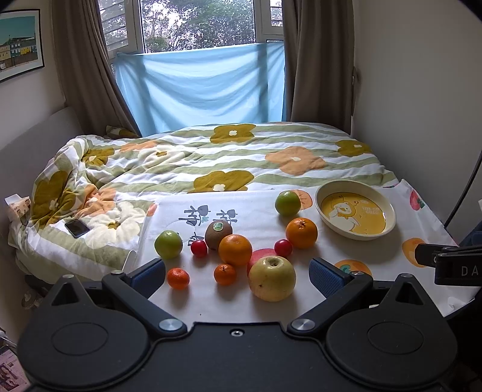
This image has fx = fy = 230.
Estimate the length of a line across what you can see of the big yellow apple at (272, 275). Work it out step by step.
Physical size: about 7.3 cm
Opposite edges: (247, 276), (296, 275)
Apparent size = sqrt((296 - 247)^2 + (276 - 275)^2) = 49 px
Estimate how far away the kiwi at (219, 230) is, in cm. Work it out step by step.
Physical size: about 6.0 cm
Opposite edges: (207, 245), (227, 221)
Apparent size = sqrt((227 - 207)^2 + (245 - 221)^2) = 31 px
Distance from the camera = focal length * physical size / apparent size = 230 * 6.0 / 31 = 44.5 cm
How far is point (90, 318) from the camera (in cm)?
5.6
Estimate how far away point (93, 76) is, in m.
1.225
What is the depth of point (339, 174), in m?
0.946
